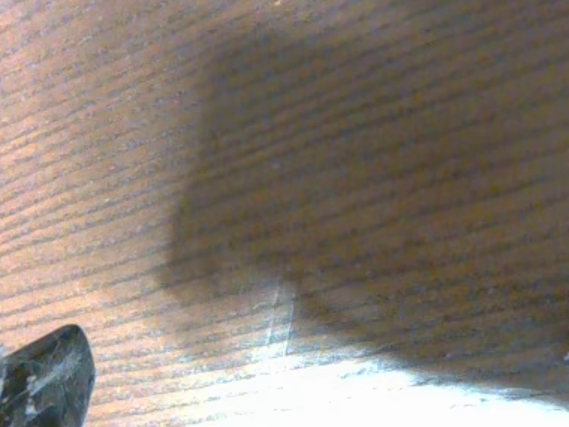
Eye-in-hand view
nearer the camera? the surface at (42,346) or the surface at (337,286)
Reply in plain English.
It's the surface at (42,346).
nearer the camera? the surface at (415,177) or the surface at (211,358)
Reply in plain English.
It's the surface at (415,177).
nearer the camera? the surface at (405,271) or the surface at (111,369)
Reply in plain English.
It's the surface at (405,271).
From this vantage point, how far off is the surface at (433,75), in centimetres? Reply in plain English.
10.0 centimetres or so.
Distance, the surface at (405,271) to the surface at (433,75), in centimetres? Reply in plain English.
Around 4.3 centimetres.
